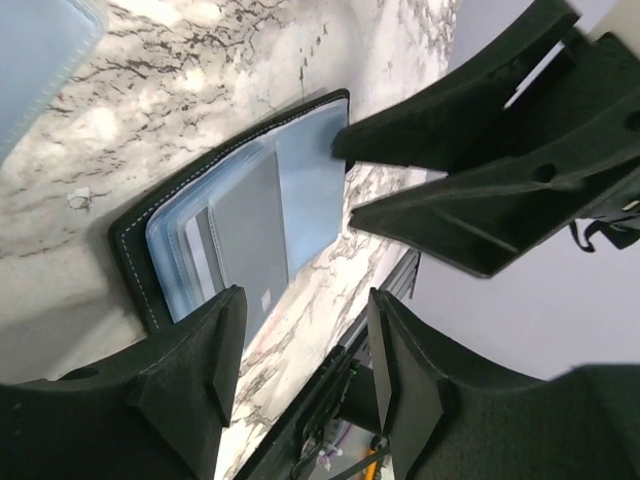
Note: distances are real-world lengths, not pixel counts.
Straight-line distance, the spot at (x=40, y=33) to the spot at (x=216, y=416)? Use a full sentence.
The spot at (x=216, y=416) lies at a distance from the spot at (x=40, y=33) of about 0.099m.
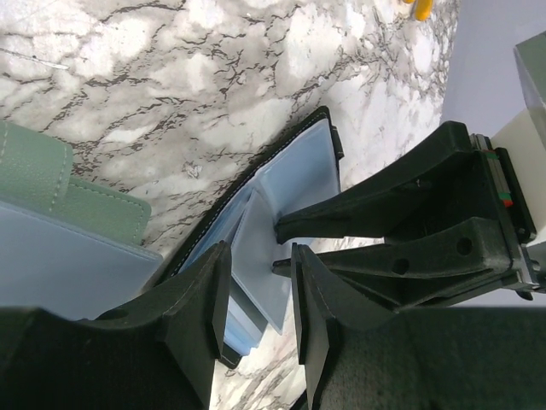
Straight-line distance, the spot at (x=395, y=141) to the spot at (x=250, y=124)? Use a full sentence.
The spot at (x=250, y=124) lies at a distance from the spot at (x=395, y=141) of about 0.255m.
